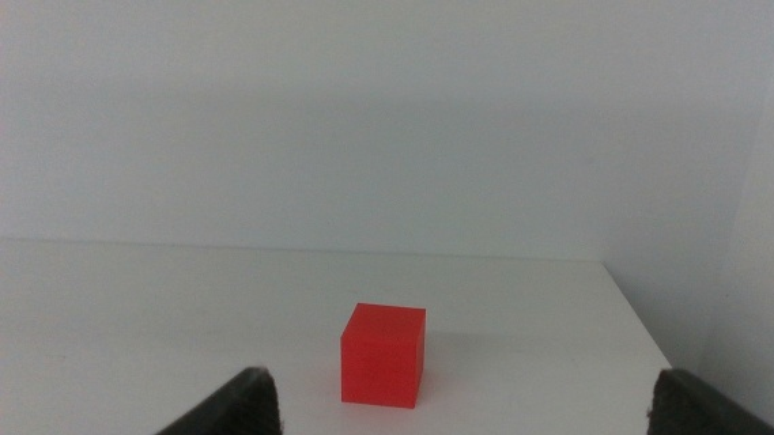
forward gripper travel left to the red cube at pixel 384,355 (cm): 25.4
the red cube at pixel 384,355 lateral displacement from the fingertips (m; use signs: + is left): 0.042
